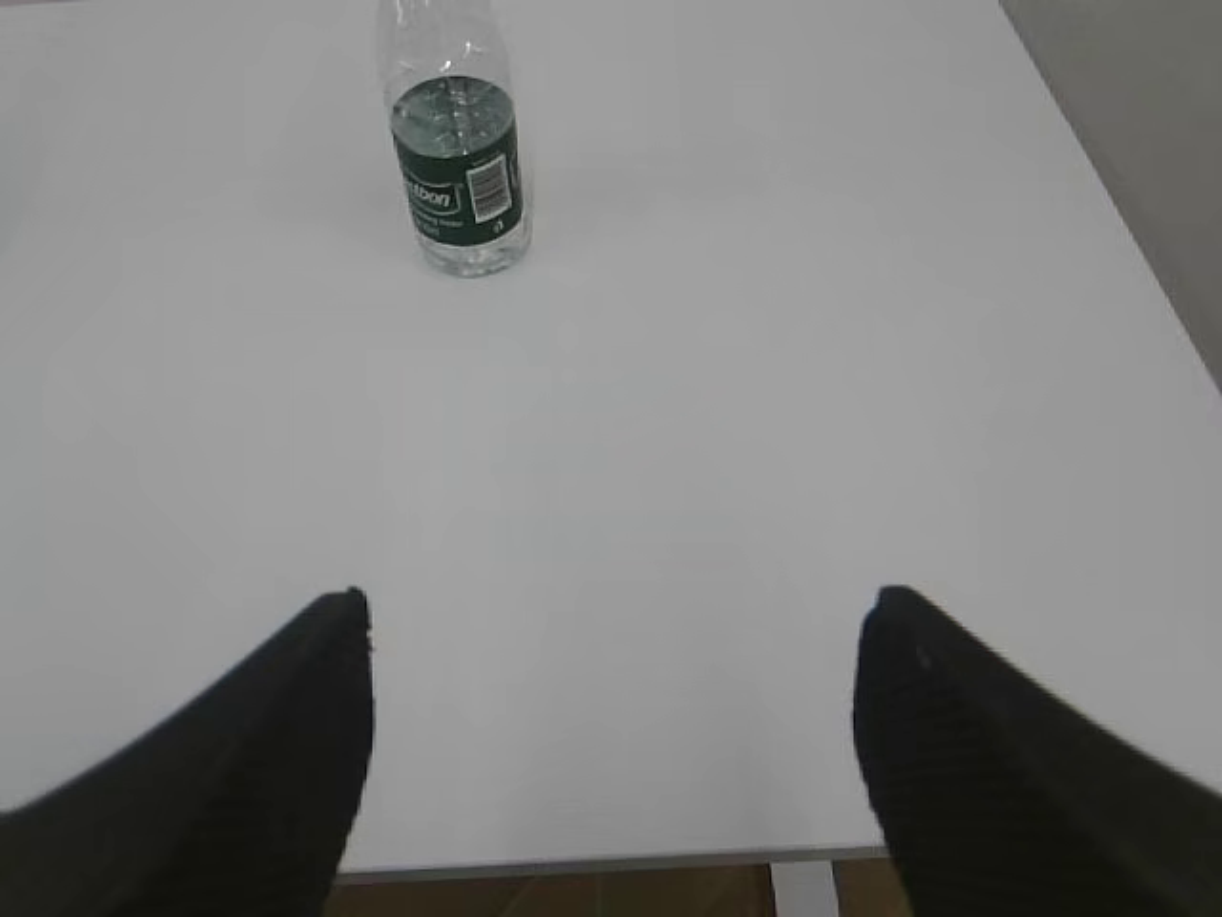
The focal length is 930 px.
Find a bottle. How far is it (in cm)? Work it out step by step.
Position in the image: (455, 146)
Endpoints: (392, 143), (517, 126)
Span in the image = sqrt((517 - 392)^2 + (143 - 126)^2) = 126 px
True span: about 5.7 cm
Depth = focal length * true span / span in the image = 930 * 5.7 / 126 = 42.1 cm
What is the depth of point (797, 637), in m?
0.358
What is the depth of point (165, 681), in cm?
35.1
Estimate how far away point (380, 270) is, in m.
0.485
